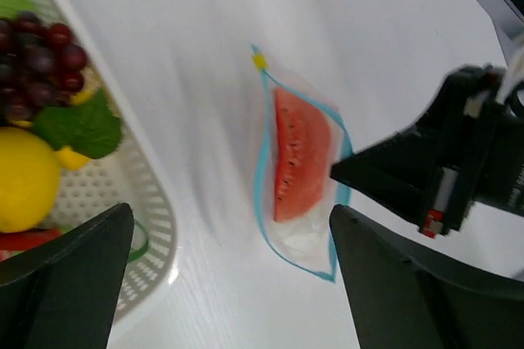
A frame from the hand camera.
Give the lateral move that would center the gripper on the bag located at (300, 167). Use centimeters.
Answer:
Right 6.7 cm
